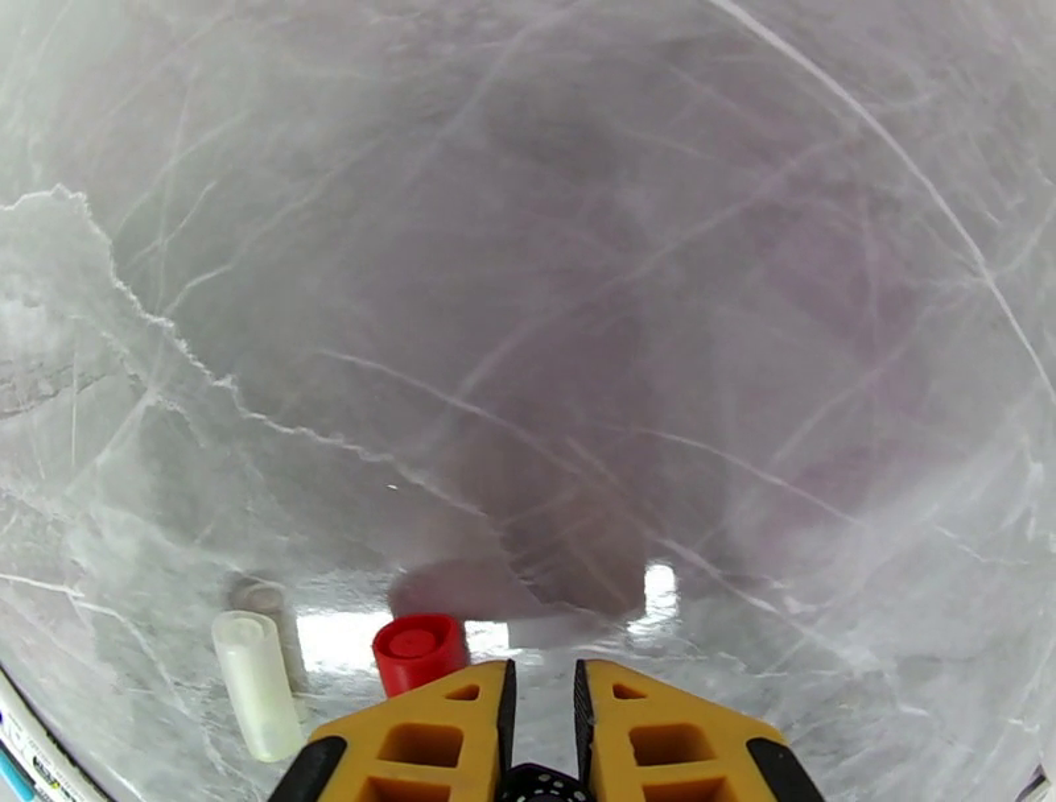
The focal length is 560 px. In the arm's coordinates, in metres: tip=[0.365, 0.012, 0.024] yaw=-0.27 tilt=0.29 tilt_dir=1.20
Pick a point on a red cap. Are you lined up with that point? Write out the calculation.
Red cap: pixel (420, 650)
Spot straight below the gripper: (555, 681)
Gap right in the image: about -0.025 m
Gap up in the image: about 0.003 m
Image right, in the arm's axes = (cos(yaw), sin(yaw)) = (cos(-0.27), sin(-0.27)) = (0.964, -0.267)
Image up, in the arm's axes = (-sin(yaw), cos(yaw)) = (0.267, 0.964)
Move = gap right * image right + gap up * image up = -0.025 * (0.964, -0.267) + 0.003 * (0.267, 0.964) = (-0.023, 0.010) m
Goal = tip + move = (0.365, 0.012) + (-0.023, 0.010) = (0.342, 0.022) m
Distance to move = sqrt((-0.023)^2 + 0.010^2) = 0.025 m
Lined up (within 0.02 m)? 0.025 >= 0.02, so no
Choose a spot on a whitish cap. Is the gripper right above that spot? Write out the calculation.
Whitish cap: pixel (258, 683)
Spot straight below the gripper: (555, 681)
Gap right in the image: about -0.062 m
Gap up in the image: about -0.011 m
Image right, in the arm's axes = (cos(yaw), sin(yaw)) = (cos(-0.27), sin(-0.27)) = (0.964, -0.267)
Image up, in the arm's axes = (-sin(yaw), cos(yaw)) = (0.267, 0.964)
Move = gap right * image right + gap up * image up = -0.062 * (0.964, -0.267) + (-0.011) * (0.267, 0.964) = (-0.063, 0.006) m
Goal = tip + move = (0.365, 0.012) + (-0.063, 0.006) = (0.302, 0.018) m
Distance to move = sqrt((-0.063)^2 + 0.006^2) = 0.063 m
Lined up (within 0.02 m)? 0.063 >= 0.02, so no
